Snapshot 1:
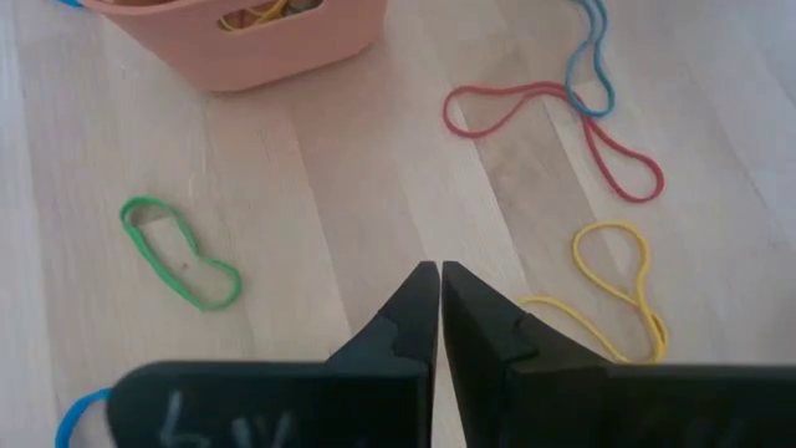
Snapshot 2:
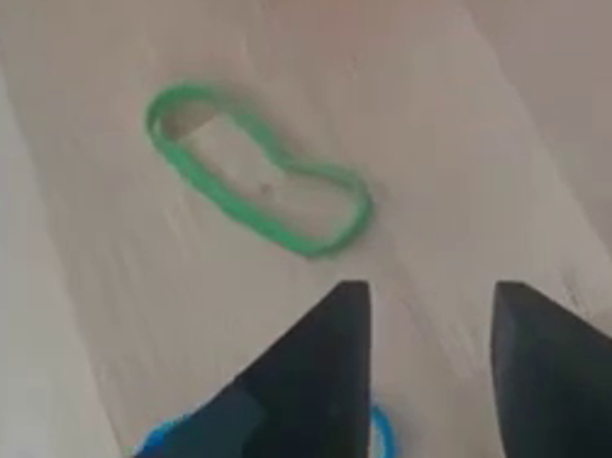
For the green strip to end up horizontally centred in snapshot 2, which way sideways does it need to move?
Right.

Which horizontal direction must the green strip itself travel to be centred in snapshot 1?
Right.

